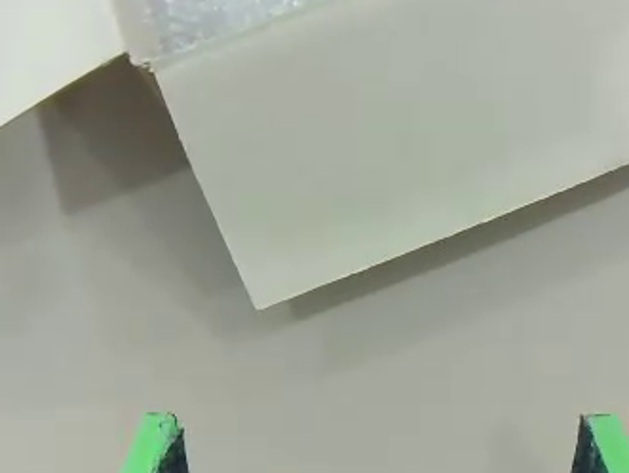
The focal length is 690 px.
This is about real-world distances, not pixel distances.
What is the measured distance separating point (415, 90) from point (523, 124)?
0.06 metres

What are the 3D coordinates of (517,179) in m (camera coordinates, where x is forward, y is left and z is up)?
(0.334, -0.102, 0.029)

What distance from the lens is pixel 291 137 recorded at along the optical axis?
31.6 cm

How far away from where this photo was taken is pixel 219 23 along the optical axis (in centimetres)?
39.8

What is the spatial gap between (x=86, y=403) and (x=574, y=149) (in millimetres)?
302

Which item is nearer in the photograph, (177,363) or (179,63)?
(179,63)

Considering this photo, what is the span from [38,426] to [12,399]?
0.076 ft

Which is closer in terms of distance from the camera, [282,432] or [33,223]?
[282,432]

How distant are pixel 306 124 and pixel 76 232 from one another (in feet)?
0.54

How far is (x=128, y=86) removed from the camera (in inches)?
15.97

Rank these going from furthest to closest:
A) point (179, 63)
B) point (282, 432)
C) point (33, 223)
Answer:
1. point (33, 223)
2. point (282, 432)
3. point (179, 63)

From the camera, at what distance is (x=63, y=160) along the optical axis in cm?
39.9

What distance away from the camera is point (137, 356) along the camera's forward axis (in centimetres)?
37.3

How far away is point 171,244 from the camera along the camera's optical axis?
0.38m

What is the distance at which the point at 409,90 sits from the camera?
1.034 ft

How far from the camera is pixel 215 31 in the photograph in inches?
15.59

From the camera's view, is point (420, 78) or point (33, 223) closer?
point (420, 78)

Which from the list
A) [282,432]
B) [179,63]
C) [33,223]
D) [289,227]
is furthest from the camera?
[33,223]

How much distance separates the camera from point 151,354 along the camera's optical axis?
0.37m

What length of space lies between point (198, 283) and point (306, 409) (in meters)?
0.09

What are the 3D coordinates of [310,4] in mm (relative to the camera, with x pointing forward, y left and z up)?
(301, 3, 106)

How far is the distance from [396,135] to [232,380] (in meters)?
0.16

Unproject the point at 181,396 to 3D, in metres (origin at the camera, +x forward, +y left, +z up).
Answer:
(0.367, 0.075, -0.087)
